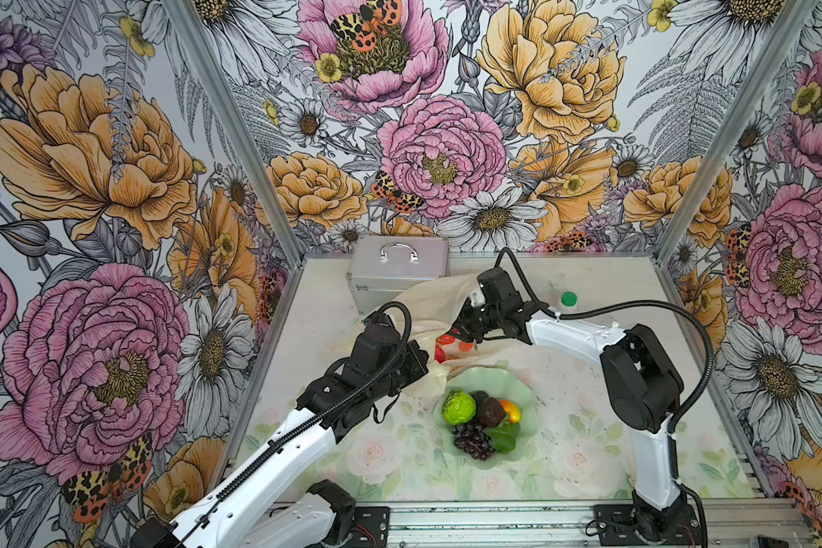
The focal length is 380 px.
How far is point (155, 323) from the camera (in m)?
0.704
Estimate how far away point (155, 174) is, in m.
0.706
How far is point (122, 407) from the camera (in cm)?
63.8
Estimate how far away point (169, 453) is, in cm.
73.3
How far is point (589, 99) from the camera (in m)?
0.920
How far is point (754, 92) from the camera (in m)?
0.872
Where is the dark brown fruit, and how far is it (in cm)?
(491, 412), 81.0 cm
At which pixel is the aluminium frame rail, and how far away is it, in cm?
(736, 541), 74.1 cm
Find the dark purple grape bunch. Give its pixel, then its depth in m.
(470, 437), 0.795 m
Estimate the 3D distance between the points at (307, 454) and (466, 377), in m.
0.465
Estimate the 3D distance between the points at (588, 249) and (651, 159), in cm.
34.6
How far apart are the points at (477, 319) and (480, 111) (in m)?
0.513
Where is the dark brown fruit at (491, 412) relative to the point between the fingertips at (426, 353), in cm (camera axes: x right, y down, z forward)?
13.6, 12.9, 2.4
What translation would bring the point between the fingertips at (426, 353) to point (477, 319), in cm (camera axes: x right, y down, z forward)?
10.7, -6.8, 3.6
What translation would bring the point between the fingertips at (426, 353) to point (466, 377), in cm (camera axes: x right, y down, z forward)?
8.3, 7.7, 12.2
